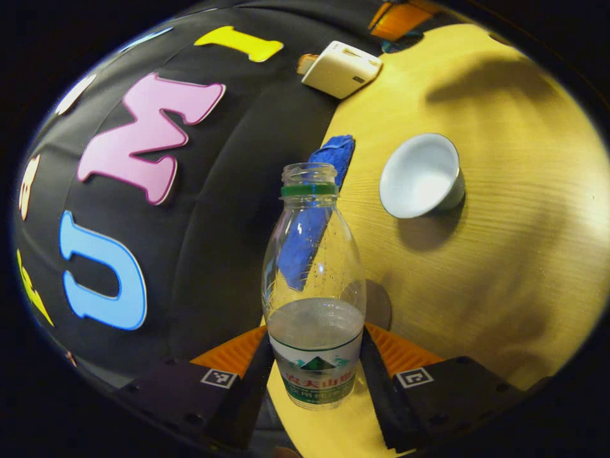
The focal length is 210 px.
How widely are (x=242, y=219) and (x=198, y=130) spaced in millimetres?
243

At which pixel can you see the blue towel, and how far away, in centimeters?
(331,156), 35.4 centimeters

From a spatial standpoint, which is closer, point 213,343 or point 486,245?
point 486,245

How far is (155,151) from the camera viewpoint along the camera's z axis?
303 mm

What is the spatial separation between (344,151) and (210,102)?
12.62 inches

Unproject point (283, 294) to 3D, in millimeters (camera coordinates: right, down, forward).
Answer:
(-10, 33, 88)

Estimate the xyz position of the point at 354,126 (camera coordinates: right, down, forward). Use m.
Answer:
(0.094, -0.229, 0.349)

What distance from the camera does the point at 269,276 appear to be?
9.2 centimetres

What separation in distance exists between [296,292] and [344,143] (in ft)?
1.055

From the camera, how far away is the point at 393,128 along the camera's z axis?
0.778ft

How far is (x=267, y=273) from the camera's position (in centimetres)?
9.4

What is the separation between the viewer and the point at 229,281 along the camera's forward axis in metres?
0.429

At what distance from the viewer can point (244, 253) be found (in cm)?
43.4

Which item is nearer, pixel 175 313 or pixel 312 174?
pixel 312 174

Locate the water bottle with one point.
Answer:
(314, 279)

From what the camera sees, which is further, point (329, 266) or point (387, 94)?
point (387, 94)

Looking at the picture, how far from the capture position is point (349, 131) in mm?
364

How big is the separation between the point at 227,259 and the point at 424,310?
39.1 cm

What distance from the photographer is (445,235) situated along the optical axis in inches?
5.33
